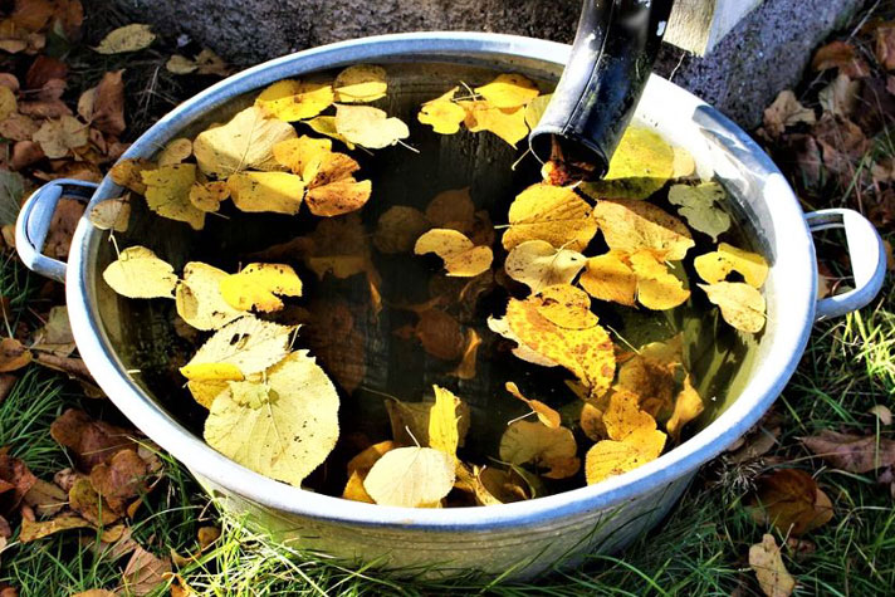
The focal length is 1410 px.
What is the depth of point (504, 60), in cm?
122.2
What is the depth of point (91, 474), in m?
1.214
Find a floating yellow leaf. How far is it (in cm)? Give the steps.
Location: (278, 420)
Opposite edges: (214, 448), (337, 394)
Apparent size = √((337 - 214)² + (448 - 394)²) = 134 px
Actual size ≈ 10.0 cm
Depth = focal length × actual size / apparent size = 1410 × 10.0 / 134 = 105.2 cm
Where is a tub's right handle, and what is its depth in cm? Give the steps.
Location: (857, 257)
Opposite edges: (849, 210), (856, 309)
Apparent size = √((856 - 849)² + (309 - 210)²) = 99 px
Actual size ≈ 7.6 cm
Depth = focal length × actual size / apparent size = 1410 × 7.6 / 99 = 108.2 cm
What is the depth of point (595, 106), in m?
1.030
